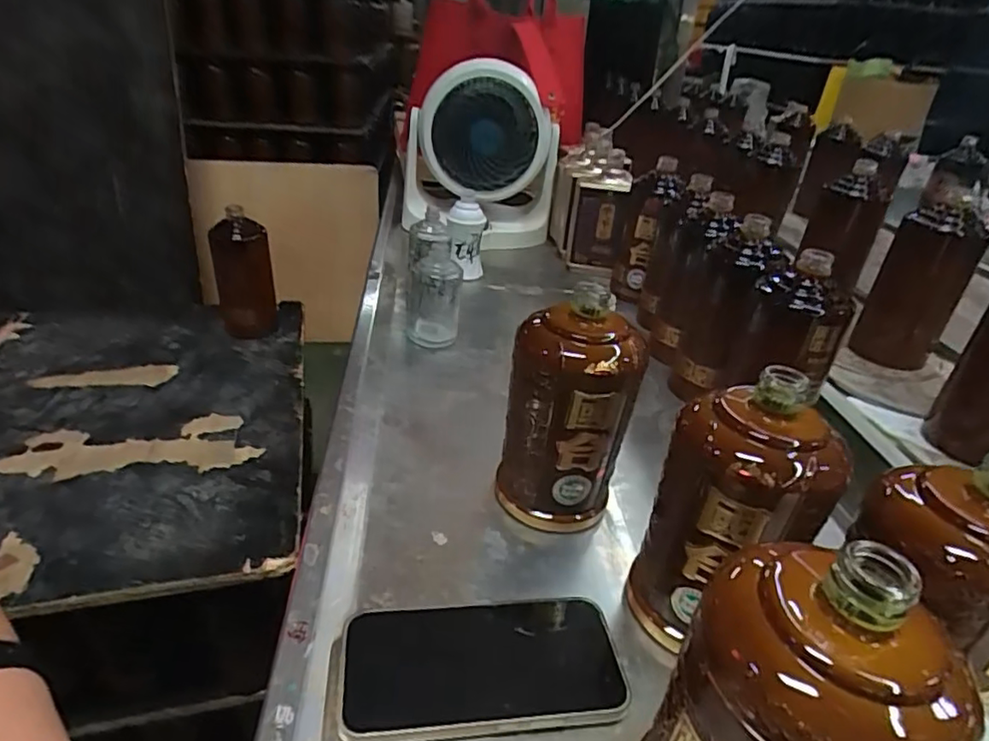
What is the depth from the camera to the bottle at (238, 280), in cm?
89.7
